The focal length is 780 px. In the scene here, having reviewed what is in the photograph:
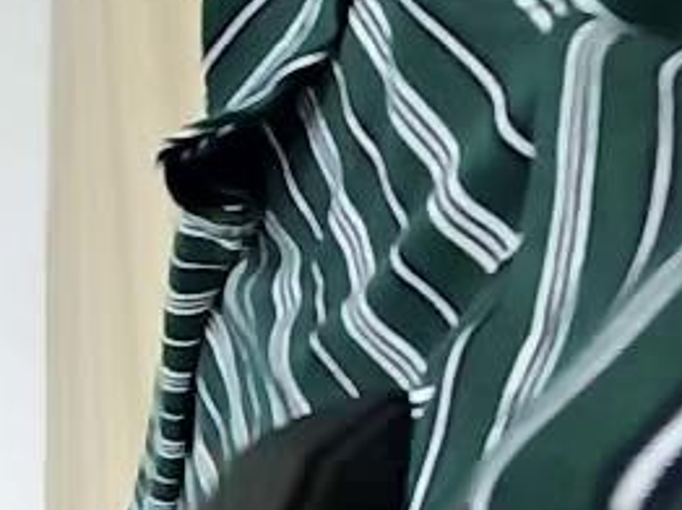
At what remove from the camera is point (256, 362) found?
25.0cm

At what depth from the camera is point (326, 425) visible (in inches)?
3.04

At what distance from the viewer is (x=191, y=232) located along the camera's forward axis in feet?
0.899

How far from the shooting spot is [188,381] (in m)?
0.300

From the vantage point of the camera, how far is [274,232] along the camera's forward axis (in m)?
0.243

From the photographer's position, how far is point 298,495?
6.6cm

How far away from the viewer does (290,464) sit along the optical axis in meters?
0.071

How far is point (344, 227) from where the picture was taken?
7.57 inches
